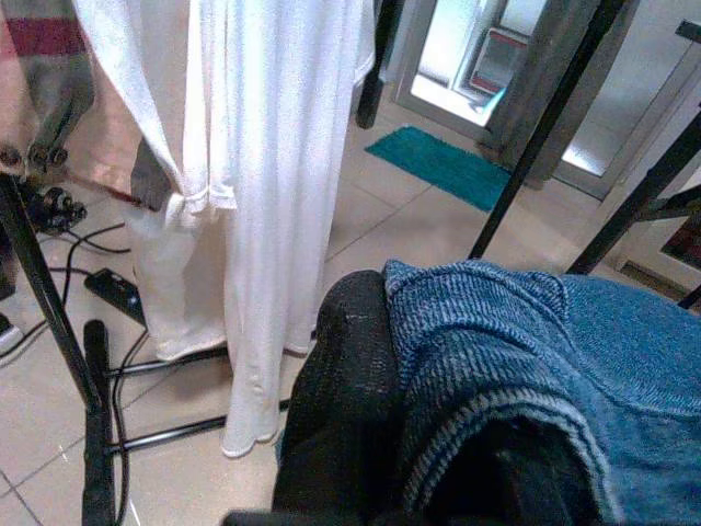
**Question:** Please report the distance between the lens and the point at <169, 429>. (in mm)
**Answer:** Approximately 748 mm

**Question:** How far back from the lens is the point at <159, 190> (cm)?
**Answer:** Approximately 34.7 cm

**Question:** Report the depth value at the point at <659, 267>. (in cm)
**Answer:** Approximately 123.9 cm

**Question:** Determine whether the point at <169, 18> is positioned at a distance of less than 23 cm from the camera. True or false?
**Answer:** False

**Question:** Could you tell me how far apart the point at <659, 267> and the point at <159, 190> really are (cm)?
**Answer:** Approximately 135.2 cm

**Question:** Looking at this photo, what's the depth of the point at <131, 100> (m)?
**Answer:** Approximately 0.301 m

